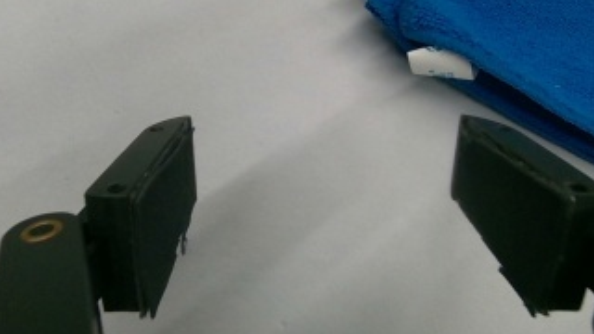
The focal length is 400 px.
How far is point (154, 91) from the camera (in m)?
0.148
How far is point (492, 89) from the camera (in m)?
0.166
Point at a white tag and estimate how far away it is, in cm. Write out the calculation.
Pixel: (433, 62)
Edges: (408, 59), (471, 65)
Apparent span = √((471 - 408)² + (65 - 59)²) = 63 px
Real span ≈ 2.4 cm
Depth = focal length · real span / apparent span = 400 · 2.4 / 63 = 15.2 cm
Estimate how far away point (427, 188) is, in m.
0.144
